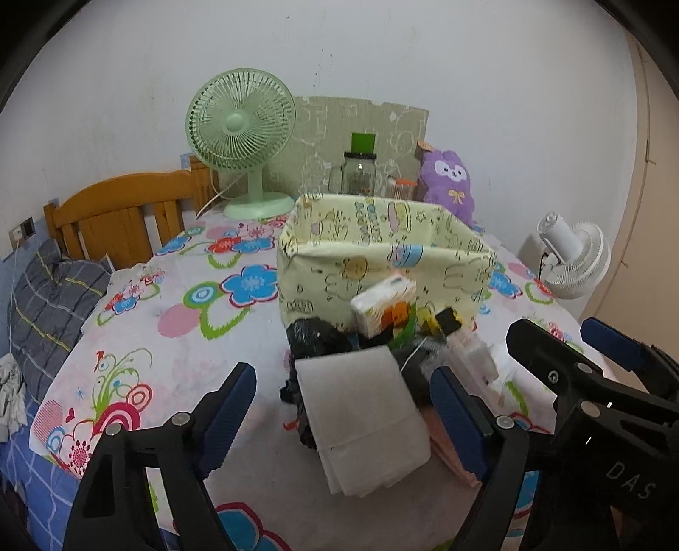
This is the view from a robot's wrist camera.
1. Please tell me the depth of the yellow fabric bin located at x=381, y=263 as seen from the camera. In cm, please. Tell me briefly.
About 20.7 centimetres.
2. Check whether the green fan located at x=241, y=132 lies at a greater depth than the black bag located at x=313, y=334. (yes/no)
Yes
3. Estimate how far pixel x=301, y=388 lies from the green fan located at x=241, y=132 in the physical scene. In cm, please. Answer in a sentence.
That's roughly 44.7 centimetres.
